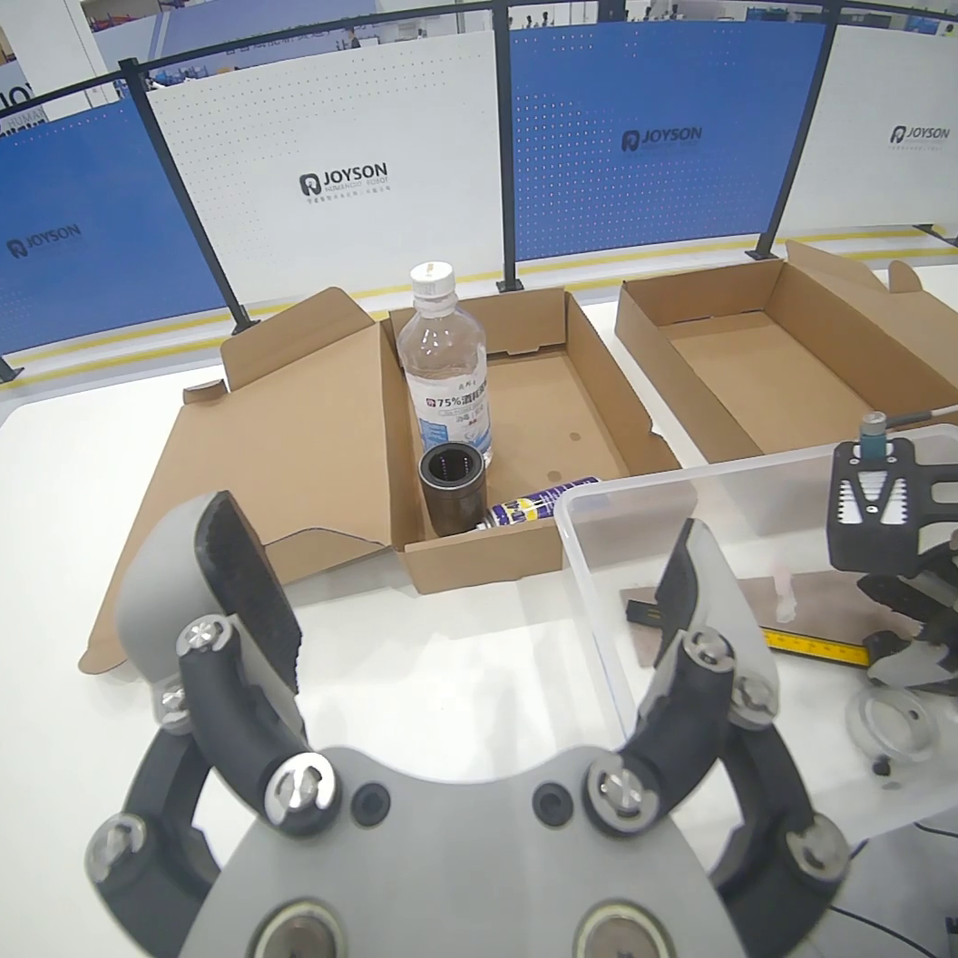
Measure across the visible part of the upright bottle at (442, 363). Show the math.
True size ≈ 13.4 cm
Opposite edges: (432, 261), (450, 442)
Size in the image = √((450 - 432)² + (442 - 261)²) = 182 px
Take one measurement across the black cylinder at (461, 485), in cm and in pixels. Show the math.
True size ≈ 4.8 cm
Opposite edges: (424, 495), (485, 480)
Size in the image = √((485 - 424)² + (495 - 480)²) = 63 px
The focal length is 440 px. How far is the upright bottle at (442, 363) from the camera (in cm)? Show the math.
Distance from the camera = focal length · true size / size in the image = 440 · 13.4 / 182 = 32.4 cm
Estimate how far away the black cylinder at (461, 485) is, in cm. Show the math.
Distance from the camera = focal length · true size / size in the image = 440 · 4.8 / 63 = 33.5 cm
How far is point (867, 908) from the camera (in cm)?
64.0
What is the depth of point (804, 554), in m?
0.333
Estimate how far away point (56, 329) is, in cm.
226.1
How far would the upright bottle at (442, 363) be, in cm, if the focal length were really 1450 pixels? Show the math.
Distance from the camera = focal length · true size / size in the image = 1450 · 13.4 / 182 = 106.8 cm
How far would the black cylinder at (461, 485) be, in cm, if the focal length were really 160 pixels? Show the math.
Distance from the camera = focal length · true size / size in the image = 160 · 4.8 / 63 = 12.2 cm
